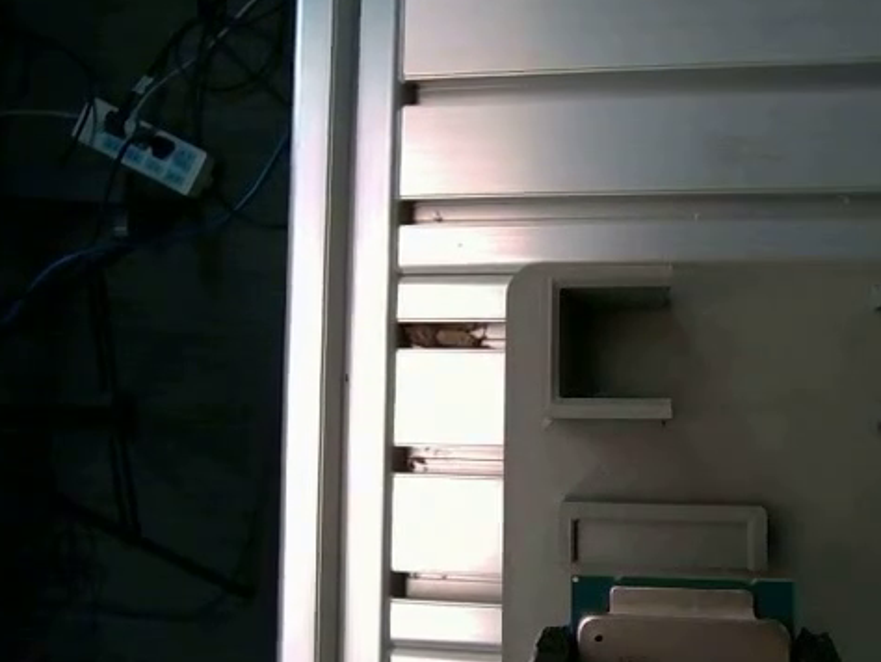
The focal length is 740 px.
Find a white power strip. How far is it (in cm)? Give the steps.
Location: (183, 170)
Edges: (134, 170), (154, 129)
Size in pixels = √((154 − 134)² + (170 − 129)²) = 46 px
True size ≈ 7.1 cm
Distance from the camera = focal length × true size ÷ size in pixels = 740 × 7.1 ÷ 46 = 114.2 cm
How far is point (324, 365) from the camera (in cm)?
23.7
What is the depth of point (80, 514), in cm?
100.2
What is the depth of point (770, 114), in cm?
22.5
